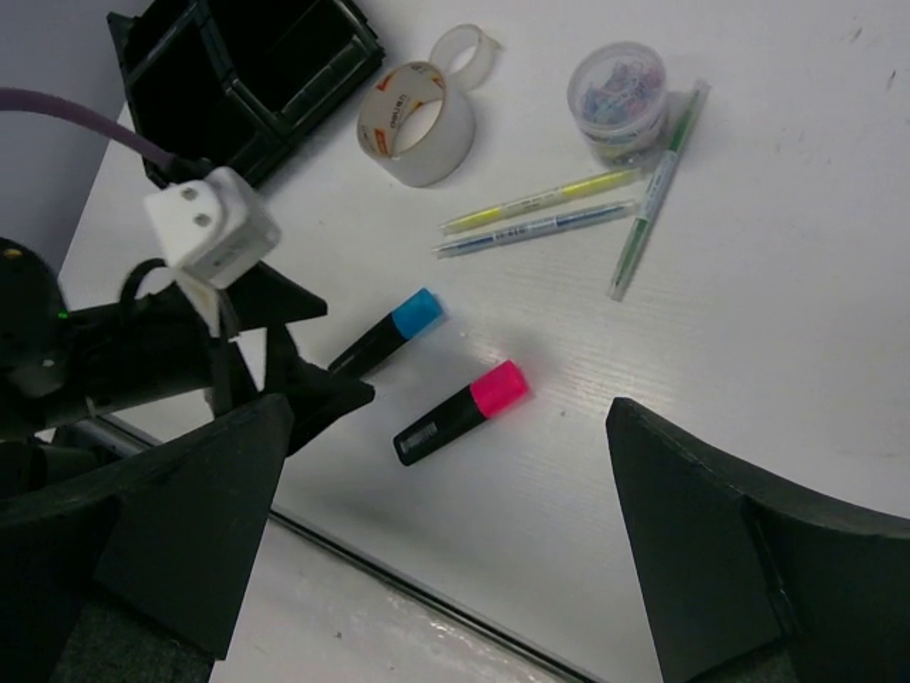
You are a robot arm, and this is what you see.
- Which direction and how far sideways to align the fingertips with the green pen at pixel column 654, row 194 (meters)?
- 0.12 m right
- the thin pens at pixel column 536, row 228 less than 0.4 m from the end effector fingertips
- yes
- Find the depth of the green pen at pixel column 654, row 194. [meters]
- about 0.35 m
